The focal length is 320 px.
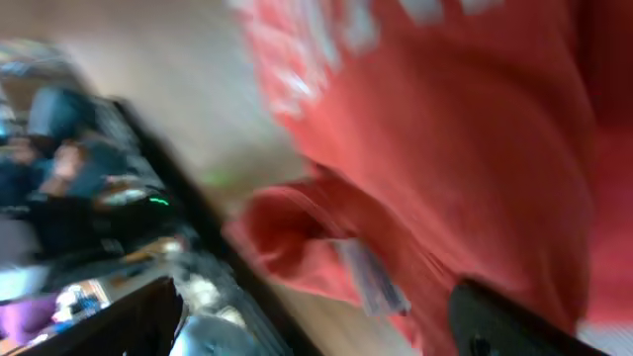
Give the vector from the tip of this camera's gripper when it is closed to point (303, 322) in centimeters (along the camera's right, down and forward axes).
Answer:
(-1.0, 11.1, 22.6)

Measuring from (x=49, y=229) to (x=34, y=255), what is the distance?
27 millimetres

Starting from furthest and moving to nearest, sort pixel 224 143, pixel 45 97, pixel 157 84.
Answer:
pixel 45 97
pixel 157 84
pixel 224 143

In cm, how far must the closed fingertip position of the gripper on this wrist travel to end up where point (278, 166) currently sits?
17.6

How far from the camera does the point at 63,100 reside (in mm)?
1509

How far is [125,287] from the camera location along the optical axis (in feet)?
4.51

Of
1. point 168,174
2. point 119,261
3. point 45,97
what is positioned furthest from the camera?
point 45,97

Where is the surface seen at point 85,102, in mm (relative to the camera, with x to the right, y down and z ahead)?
(-1120, -367, 1561)

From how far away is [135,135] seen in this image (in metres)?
0.43

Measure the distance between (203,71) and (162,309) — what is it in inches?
10.02

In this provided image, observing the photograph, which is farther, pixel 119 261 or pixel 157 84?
pixel 157 84

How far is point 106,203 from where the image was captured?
0.35 m

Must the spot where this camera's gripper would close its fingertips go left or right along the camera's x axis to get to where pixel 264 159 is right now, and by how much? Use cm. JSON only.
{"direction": "left", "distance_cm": 4.2}

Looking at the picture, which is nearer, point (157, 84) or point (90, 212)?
point (90, 212)

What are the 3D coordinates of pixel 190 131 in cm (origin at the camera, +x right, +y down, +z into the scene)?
(-13.5, -5.0, 35.0)

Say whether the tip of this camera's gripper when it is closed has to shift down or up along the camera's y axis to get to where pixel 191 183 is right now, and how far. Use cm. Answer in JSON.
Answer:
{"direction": "up", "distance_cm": 2.7}

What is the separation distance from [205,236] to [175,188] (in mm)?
75

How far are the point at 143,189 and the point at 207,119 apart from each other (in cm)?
14.4

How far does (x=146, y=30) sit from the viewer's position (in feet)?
1.13

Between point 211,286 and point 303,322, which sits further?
point 211,286

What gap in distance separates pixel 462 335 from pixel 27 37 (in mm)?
876

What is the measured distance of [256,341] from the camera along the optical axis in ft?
1.17

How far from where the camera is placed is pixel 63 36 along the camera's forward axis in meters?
0.57

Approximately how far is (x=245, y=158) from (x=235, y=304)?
0.18 m

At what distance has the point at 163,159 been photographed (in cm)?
41.6

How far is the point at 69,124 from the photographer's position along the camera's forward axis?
5.011 ft

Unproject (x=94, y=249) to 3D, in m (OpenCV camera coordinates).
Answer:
(-0.215, 0.071, 0.312)
